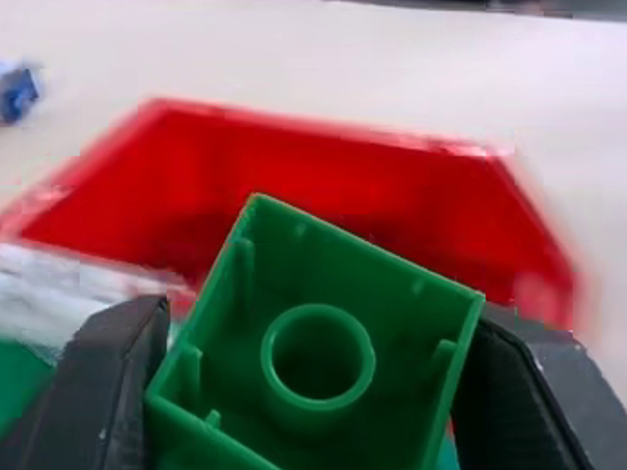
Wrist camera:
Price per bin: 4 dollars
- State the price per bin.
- 4 dollars
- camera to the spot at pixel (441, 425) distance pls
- 3.1 inches.
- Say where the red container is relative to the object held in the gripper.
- Behind the held object
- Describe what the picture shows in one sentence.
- A dark gripper holds a hollow green square block with a round tube in its centre, in front of a blurry red container on a pale surface.
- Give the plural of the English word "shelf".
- Shelves
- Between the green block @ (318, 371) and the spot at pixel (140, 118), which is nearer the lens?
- The green block @ (318, 371) sits closer.
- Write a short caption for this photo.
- Gripper holding a green plastic block
